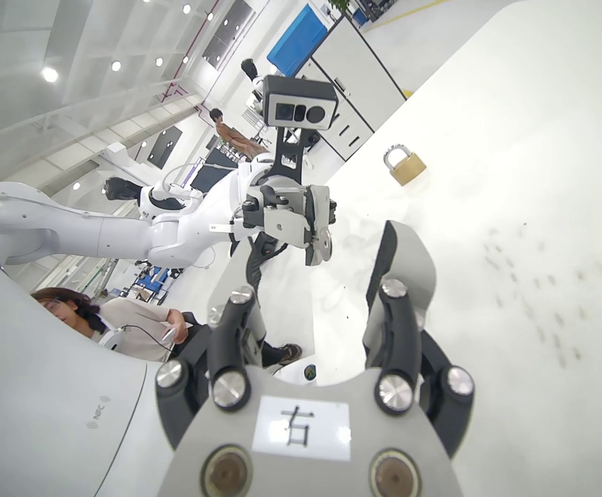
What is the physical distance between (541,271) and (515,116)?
20.0cm

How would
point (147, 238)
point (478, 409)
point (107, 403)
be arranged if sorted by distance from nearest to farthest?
point (478, 409), point (107, 403), point (147, 238)

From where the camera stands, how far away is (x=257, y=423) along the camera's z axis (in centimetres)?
4.9

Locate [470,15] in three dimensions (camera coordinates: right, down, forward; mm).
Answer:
(1588, -2053, 1909)

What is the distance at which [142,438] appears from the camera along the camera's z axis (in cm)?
25.8

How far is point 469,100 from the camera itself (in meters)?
0.325

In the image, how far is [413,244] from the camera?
95 millimetres

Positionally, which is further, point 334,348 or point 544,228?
point 334,348

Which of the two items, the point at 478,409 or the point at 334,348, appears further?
the point at 334,348

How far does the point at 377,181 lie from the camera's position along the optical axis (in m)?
0.405

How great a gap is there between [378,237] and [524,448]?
0.811ft

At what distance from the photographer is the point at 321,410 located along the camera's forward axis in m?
0.052

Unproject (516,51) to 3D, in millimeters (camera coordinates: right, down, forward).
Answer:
(316, -269, 295)

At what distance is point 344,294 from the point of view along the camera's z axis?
0.321 meters

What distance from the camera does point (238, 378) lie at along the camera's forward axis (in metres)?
0.057

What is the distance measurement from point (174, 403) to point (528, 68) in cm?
47.2

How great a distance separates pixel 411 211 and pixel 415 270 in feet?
0.792

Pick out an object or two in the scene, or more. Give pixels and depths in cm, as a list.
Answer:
- key [323, 243]: 16.5 cm
- lock [406, 166]: 32.8 cm
